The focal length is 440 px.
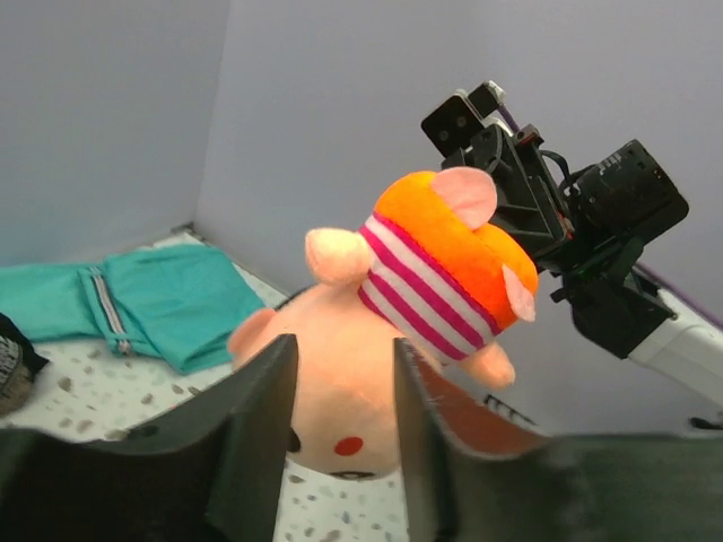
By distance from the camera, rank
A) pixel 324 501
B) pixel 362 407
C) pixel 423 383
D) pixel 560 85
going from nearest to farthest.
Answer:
1. pixel 423 383
2. pixel 362 407
3. pixel 324 501
4. pixel 560 85

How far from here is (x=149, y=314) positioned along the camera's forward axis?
653 millimetres

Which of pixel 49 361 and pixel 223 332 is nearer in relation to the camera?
pixel 49 361

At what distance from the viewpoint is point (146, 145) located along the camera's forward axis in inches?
30.49

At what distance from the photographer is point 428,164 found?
0.72 meters

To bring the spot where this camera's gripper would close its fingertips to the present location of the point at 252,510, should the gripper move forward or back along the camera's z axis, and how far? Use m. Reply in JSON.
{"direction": "back", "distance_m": 0.062}

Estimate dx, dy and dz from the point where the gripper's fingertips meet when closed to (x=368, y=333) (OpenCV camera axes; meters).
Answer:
(0.008, 0.001, 0.040)

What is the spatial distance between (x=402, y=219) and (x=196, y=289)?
616 millimetres

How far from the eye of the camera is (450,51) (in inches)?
25.72

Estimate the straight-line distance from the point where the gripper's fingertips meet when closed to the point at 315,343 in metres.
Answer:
0.04

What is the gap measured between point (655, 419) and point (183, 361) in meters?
0.74

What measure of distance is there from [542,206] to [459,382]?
1.988ft

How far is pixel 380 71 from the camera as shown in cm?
70.9

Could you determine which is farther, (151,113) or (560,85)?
(151,113)

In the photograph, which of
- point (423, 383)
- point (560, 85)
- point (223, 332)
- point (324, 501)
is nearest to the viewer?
point (423, 383)

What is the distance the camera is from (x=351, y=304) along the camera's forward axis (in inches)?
7.72

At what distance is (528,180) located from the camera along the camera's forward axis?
29.9 centimetres

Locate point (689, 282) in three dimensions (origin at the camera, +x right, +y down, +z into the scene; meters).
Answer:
(0.455, 0.012, 0.617)

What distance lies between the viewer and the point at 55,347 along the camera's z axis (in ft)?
1.95

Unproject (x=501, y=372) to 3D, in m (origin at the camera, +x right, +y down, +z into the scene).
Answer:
(0.064, 0.047, 0.212)

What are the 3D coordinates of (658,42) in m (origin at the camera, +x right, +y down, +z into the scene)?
(0.361, -0.290, 0.544)

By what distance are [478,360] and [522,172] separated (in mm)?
147

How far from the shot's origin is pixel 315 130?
0.79 meters

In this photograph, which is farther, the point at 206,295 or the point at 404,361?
the point at 206,295

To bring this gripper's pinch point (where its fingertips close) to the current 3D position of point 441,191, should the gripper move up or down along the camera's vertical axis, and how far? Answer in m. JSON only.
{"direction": "up", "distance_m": 0.061}

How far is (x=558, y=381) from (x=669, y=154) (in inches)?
15.50

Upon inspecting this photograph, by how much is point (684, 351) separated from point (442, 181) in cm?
30.3
